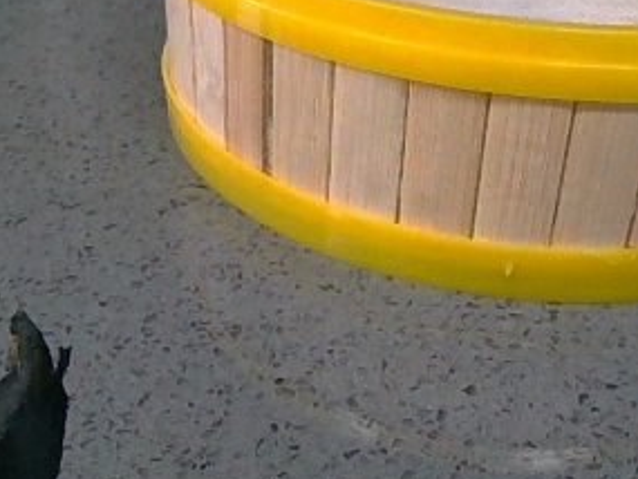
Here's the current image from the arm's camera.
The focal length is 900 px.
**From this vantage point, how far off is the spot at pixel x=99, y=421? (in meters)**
Roughly 0.174 meters.

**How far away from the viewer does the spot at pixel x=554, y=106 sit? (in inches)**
It's 7.1 inches away.

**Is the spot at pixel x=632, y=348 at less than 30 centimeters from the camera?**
Yes.

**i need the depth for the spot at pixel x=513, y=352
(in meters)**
Around 0.194 meters.

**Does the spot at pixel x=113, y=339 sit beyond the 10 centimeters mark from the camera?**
Yes.

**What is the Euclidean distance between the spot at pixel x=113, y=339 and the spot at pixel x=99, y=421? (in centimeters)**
Roughly 2.4 centimeters.

